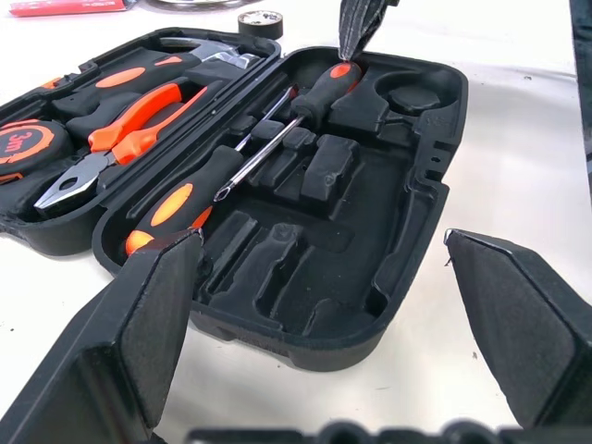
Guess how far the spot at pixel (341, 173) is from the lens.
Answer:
200 mm
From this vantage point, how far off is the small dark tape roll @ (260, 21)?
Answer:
394 mm
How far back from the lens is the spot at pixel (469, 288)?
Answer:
92 mm
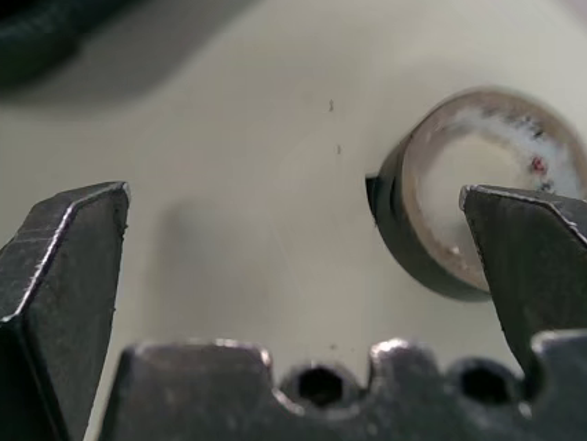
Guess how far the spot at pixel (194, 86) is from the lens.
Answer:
137 mm
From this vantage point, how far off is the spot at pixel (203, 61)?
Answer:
140 mm
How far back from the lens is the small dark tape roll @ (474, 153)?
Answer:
147 mm
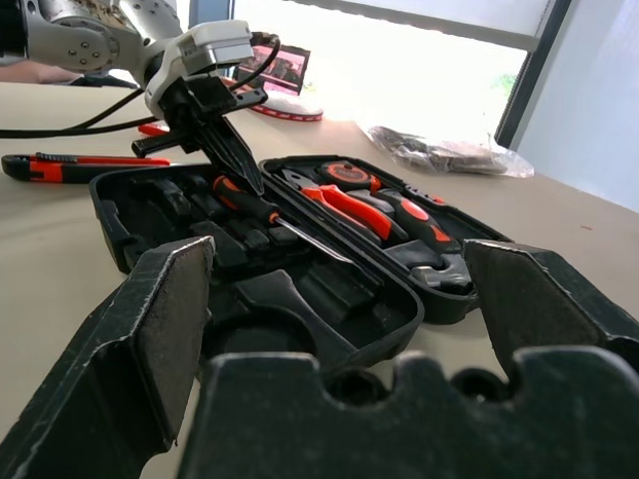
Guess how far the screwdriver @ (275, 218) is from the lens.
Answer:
301 mm
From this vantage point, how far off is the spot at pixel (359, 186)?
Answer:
407 mm
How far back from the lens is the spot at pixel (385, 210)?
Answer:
361 mm
